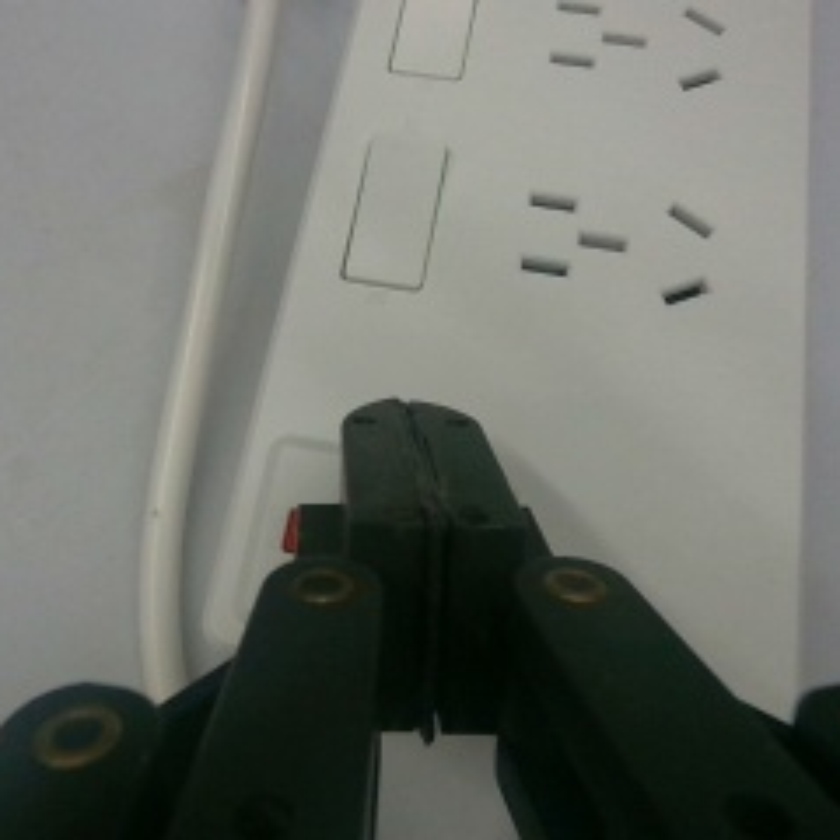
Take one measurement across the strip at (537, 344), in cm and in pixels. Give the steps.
Actual span ≈ 8.6 cm
Opposite edges: (275, 334), (803, 355)
Apparent span = sqrt((803 - 275)^2 + (355 - 334)^2) = 528 px
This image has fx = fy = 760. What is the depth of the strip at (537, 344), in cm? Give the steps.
Distance from the camera = focal length * actual span / apparent span = 760 * 8.6 / 528 = 12.4 cm
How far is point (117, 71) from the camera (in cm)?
17.5
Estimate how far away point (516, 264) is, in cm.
12.8
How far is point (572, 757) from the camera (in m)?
0.060
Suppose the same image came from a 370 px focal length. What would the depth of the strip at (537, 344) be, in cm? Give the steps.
Distance from the camera = focal length * actual span / apparent span = 370 * 8.6 / 528 = 6.0 cm
